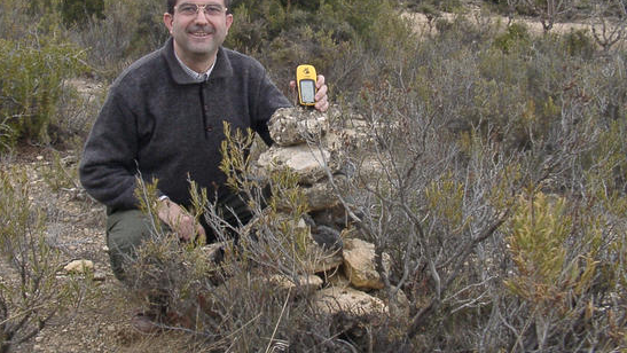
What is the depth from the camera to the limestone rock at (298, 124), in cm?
265.2
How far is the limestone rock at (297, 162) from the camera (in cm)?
259.8
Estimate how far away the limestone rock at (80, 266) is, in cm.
299.2
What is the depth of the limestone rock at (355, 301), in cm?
226.4
